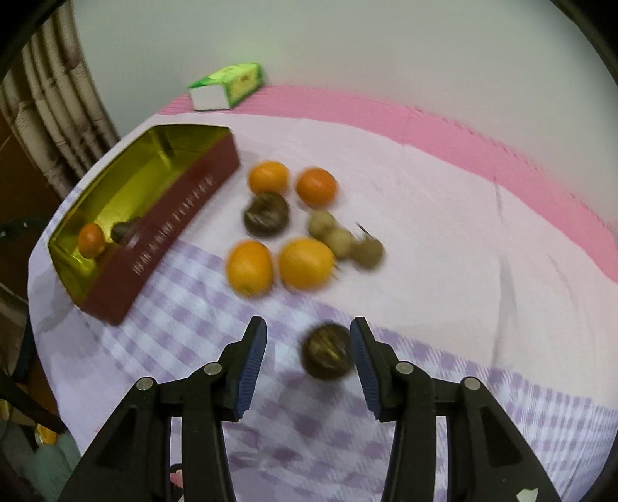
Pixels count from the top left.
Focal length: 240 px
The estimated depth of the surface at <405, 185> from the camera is 0.237 meters.
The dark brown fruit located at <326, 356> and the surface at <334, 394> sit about 0.033 meters from each other.
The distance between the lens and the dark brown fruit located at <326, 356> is 0.133 meters.
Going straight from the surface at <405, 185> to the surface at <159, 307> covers 0.272 meters.
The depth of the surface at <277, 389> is 0.142 meters.
